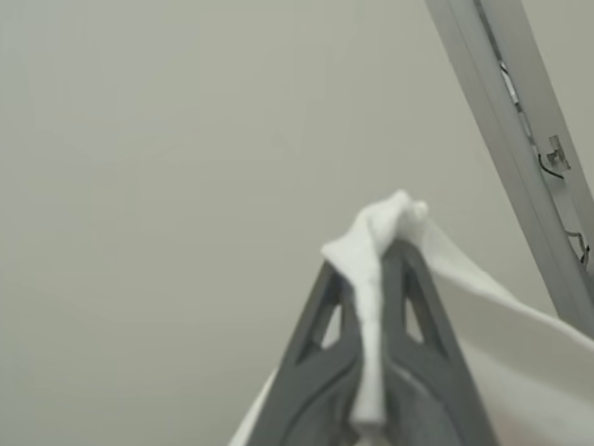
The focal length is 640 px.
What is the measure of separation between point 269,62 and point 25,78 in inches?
11.93

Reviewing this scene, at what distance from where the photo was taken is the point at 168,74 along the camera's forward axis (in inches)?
25.96

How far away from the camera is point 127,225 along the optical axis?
777 millimetres

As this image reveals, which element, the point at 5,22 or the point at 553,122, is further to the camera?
the point at 5,22

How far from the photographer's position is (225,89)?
2.104ft

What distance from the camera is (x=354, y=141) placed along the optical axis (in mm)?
612

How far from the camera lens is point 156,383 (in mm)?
883

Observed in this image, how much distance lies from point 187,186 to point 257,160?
0.096m

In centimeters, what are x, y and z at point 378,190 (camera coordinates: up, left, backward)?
(3.1, -8.1, -62.5)

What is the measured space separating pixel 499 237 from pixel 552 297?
0.082m

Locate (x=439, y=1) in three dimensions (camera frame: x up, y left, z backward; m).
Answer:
(0.188, -0.122, -0.524)

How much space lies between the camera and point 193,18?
61.9 centimetres

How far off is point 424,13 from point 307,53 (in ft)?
0.383

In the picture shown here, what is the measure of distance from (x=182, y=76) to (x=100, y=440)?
0.590 metres

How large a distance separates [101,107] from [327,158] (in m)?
0.262

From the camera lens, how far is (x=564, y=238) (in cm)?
58.3

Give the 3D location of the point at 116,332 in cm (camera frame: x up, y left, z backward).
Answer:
(-14.0, 22.8, -87.0)

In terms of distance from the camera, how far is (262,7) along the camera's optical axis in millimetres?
585

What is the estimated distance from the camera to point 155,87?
0.671 m
